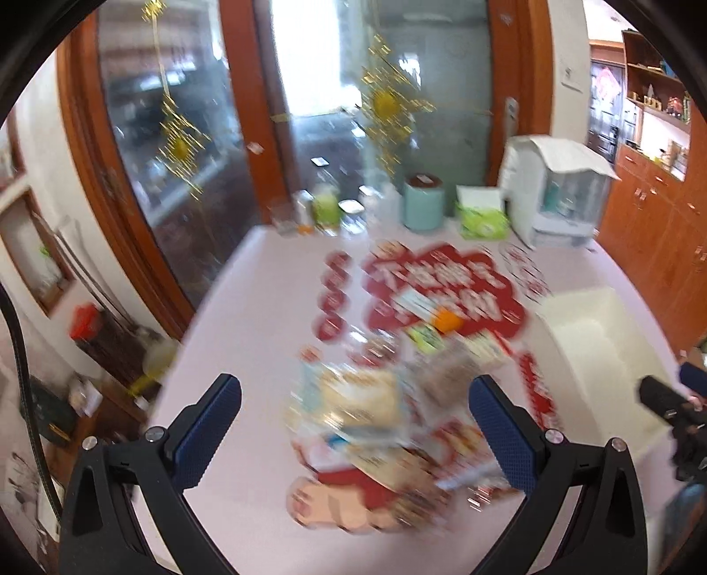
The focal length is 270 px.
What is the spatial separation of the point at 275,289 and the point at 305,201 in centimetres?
25.2

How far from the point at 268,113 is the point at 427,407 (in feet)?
2.422

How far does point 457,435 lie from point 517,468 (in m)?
0.256

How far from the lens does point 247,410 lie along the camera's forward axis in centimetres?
38.2

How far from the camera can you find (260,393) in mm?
404

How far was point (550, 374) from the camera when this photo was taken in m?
0.329

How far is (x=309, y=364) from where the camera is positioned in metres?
0.437

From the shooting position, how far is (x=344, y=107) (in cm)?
56.5

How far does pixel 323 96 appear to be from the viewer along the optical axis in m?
0.547

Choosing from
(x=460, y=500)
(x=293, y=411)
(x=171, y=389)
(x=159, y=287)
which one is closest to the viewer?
(x=460, y=500)

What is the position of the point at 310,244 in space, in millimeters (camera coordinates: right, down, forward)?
(-107, -143, 692)

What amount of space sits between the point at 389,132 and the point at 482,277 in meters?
0.431

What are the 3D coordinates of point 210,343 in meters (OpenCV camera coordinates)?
(-0.281, 0.087, 0.485)

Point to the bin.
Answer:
[588,336]

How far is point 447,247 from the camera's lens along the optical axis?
2.071ft

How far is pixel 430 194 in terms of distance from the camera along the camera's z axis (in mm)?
607

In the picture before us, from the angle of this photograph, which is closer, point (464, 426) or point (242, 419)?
point (464, 426)

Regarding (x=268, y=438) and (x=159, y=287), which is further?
(x=159, y=287)
